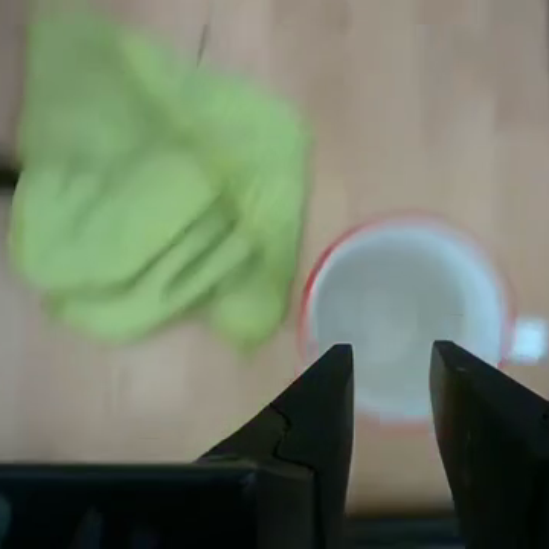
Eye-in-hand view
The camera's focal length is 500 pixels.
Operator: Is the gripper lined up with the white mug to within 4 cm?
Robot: Yes.
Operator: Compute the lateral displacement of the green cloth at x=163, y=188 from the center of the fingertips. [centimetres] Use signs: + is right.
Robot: -10.2
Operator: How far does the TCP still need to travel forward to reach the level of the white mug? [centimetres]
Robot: 9.8
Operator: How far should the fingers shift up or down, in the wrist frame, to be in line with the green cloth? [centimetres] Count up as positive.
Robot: +1.1
